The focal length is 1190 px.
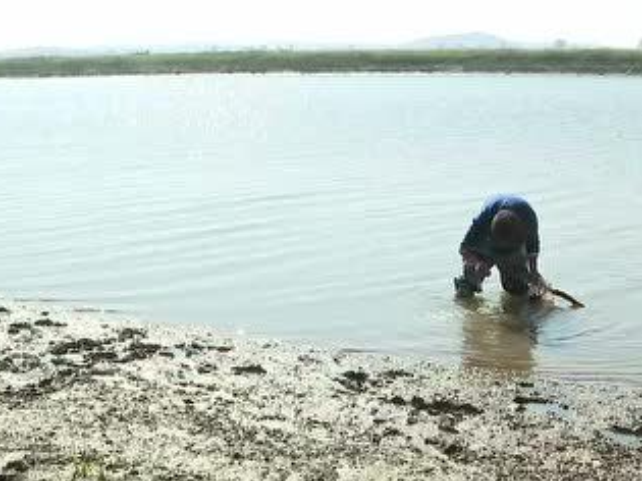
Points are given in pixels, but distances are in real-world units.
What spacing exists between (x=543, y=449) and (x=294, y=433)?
1.41 m

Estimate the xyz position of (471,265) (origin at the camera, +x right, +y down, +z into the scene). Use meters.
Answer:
(1.39, 0.23, 10.84)

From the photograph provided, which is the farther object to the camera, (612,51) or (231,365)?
(612,51)

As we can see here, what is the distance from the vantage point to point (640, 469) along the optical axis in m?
6.12

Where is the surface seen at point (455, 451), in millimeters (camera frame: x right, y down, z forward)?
(733, 1151, 6412)

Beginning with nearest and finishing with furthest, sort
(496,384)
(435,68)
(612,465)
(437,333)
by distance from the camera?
(612,465) < (496,384) < (437,333) < (435,68)

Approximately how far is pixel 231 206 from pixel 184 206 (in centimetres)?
69

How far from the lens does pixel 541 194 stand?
18242 millimetres

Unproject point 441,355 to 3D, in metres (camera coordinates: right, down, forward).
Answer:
(0.93, 0.89, 9.12)

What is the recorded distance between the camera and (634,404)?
7629 mm

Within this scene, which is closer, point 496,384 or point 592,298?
point 496,384

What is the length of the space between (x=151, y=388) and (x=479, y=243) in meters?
4.07

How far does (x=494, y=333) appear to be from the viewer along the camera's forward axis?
32.1ft

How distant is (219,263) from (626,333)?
4.93 m

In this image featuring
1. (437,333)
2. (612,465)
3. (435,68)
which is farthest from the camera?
(435,68)

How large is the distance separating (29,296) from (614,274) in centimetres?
583

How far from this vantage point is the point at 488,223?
35.1ft

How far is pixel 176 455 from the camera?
6271 millimetres

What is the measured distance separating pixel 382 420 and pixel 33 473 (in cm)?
212

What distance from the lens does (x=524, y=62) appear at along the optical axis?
7258cm

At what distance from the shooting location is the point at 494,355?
9088mm

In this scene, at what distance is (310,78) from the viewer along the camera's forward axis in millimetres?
71402

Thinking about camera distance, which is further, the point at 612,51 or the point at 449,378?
the point at 612,51
